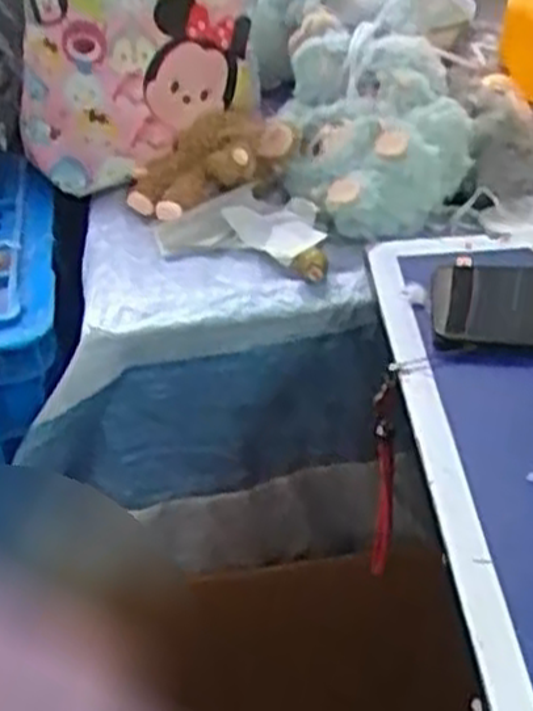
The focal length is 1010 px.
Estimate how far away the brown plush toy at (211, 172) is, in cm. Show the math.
Edge pixels: (127, 199), (295, 129)
Physical span ≈ 14.1 cm
Apparent span = √((295 − 127)² + (199 − 129)²) = 182 px
Distance = focal length × physical span / apparent span = 1010 × 14.1 / 182 = 78.2 cm
